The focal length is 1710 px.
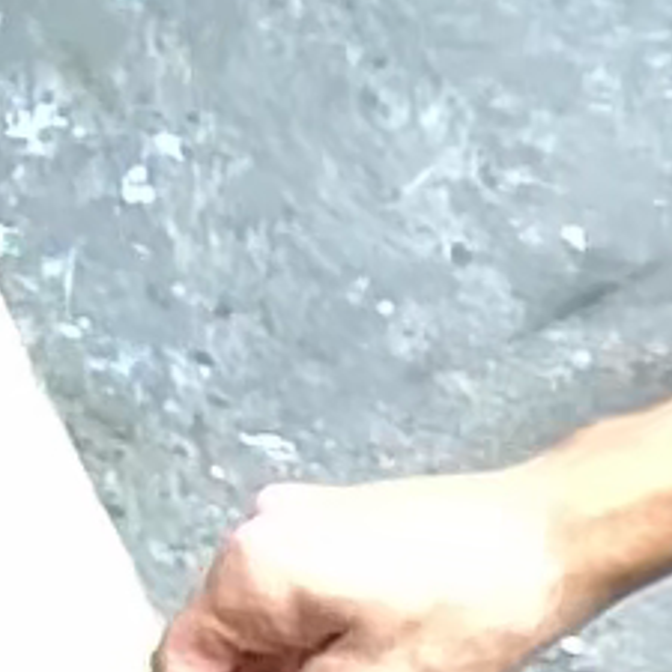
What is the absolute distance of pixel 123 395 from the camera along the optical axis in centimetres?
134.3

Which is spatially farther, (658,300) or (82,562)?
(658,300)

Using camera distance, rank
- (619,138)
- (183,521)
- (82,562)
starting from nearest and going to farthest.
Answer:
(82,562) < (183,521) < (619,138)

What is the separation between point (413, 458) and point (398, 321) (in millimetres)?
125

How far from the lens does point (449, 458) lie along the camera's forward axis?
4.357 feet

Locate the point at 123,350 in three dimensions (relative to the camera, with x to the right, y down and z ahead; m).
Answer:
(-0.169, 0.012, 1.362)

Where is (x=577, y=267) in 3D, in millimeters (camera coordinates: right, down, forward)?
(198, -56, 1406)

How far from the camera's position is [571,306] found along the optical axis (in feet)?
4.556

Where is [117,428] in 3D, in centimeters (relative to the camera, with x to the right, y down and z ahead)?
(-17.0, 7.2, 133.2)

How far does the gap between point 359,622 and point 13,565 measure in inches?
5.50

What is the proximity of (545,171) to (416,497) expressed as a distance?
1.050 m

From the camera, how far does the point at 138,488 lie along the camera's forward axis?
1316mm

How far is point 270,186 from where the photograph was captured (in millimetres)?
1439

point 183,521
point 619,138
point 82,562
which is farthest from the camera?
point 619,138

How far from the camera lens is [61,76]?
4.791ft

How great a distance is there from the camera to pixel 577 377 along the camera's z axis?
1.352 m

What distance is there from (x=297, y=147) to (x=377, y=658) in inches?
42.57

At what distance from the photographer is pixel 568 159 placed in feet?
4.749

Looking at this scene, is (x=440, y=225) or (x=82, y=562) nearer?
(x=82, y=562)

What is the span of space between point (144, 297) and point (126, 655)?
91.4 centimetres

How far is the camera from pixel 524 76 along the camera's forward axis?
148.0cm

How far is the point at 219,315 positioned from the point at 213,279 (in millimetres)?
33
